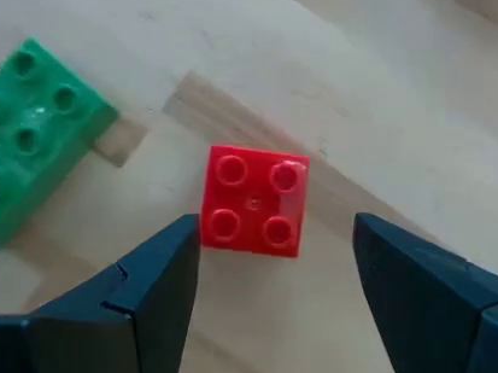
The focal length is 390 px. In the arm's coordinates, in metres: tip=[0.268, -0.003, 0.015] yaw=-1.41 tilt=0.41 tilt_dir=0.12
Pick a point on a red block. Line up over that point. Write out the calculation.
Red block: at (256, 178)
Going straight down, the gripper lands at: (285, 231)
Error right in the picture ≈ -0.010 m
Error up in the picture ≈ 0.016 m
Picture right, in the arm's axes = (cos(yaw), sin(yaw)) = (cos(-1.41), sin(-1.41)) = (0.160, -0.987)
Picture up, in the arm's axes = (-sin(yaw), cos(yaw)) = (0.987, 0.160)
Move = error right × picture right + error up × picture up = -0.010 × (0.160, -0.987) + 0.016 × (0.987, 0.160) = (0.014, 0.012) m
Target = tip + move = (0.268, -0.003) + (0.014, 0.012) = (0.282, 0.009) m
Distance to move = √(0.014² + 0.012²) = 0.018 m
Lined up before moving (within 0.02 m)? 0.018 < 0.02, so yes
